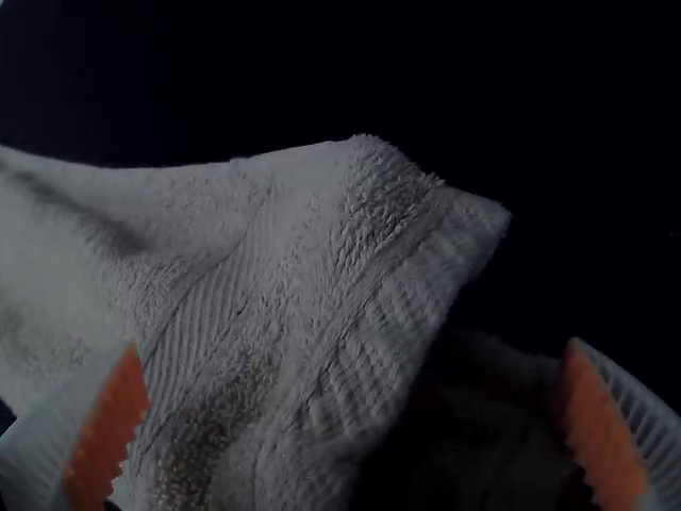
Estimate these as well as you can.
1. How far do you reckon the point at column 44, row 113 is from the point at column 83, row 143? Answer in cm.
6.9 cm
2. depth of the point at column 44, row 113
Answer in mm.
289 mm
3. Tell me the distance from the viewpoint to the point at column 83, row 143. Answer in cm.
25.2 cm
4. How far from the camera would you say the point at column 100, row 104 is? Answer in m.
0.253 m
